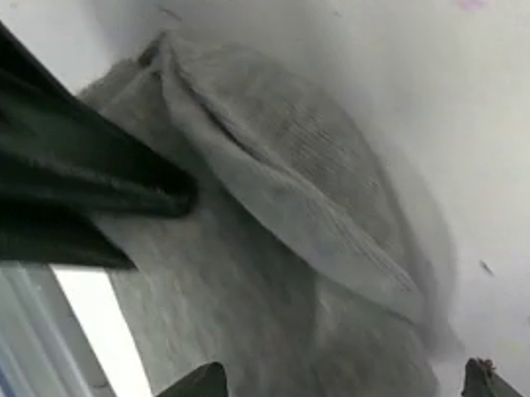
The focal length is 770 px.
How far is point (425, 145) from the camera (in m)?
0.150
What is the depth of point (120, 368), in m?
0.266
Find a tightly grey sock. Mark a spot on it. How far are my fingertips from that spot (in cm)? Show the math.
Where the fingertips would meet: at (342, 383), depth: about 14.9 cm
Tightly grey sock: at (282, 282), depth: about 15.8 cm
Forward = object depth - fingertip depth = 15.8 - 14.9 = 0.9 cm
Right of the fingertips: about -1.3 cm
Down from the fingertips: about -1.9 cm
Distance = sqrt(forward^2 + right^2 + down^2) = sqrt(0.9^2 + (-1.3)^2 + (-1.9)^2) = 2.5 cm
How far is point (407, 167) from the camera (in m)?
0.154
